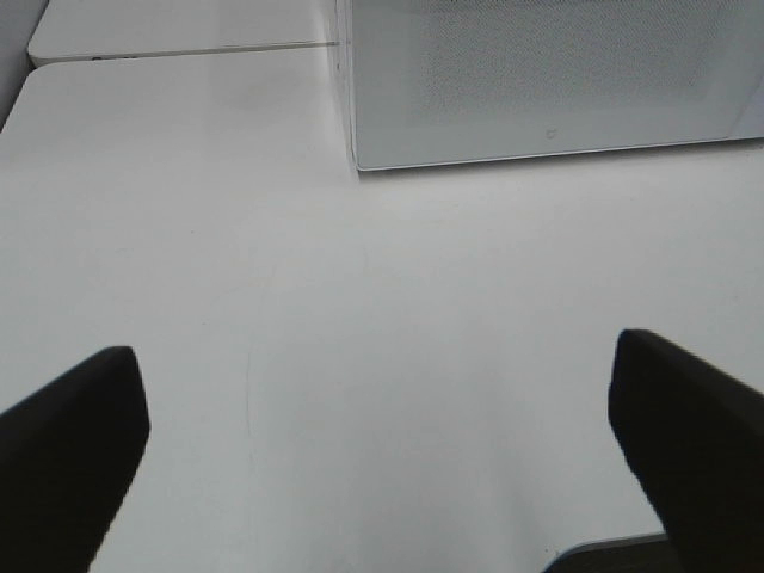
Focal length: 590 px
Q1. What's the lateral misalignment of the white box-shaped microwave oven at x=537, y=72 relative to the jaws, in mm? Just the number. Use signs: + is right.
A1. +134

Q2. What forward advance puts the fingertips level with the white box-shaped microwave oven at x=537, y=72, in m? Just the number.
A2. 0.401

